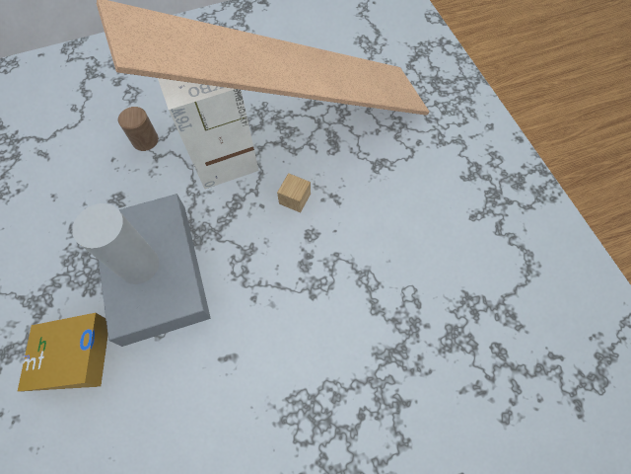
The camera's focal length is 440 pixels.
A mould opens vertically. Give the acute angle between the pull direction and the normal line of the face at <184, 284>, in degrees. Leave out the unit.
0

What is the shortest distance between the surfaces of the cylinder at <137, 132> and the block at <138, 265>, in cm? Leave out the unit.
6

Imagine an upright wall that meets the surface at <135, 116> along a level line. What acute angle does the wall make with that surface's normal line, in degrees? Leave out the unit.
0

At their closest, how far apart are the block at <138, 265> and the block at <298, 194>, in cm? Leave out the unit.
7

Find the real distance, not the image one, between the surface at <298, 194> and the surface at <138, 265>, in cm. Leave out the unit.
12

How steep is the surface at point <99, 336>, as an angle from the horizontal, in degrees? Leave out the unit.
90

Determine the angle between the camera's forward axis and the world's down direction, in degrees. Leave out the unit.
25

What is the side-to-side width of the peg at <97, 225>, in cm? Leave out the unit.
3

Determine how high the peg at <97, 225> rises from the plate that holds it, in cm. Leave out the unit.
6

